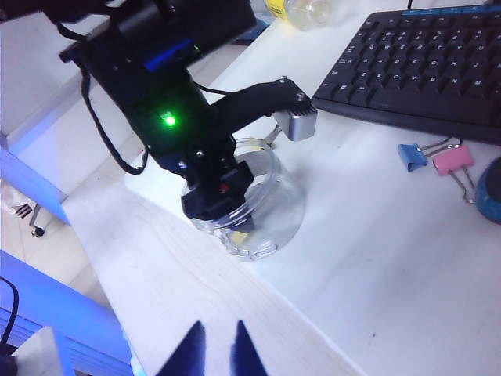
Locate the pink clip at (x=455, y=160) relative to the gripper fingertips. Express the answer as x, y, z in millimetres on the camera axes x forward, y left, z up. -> (192, -170, 59)
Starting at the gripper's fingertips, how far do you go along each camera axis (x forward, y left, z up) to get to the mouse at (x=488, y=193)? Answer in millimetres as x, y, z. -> (142, -164, 32)
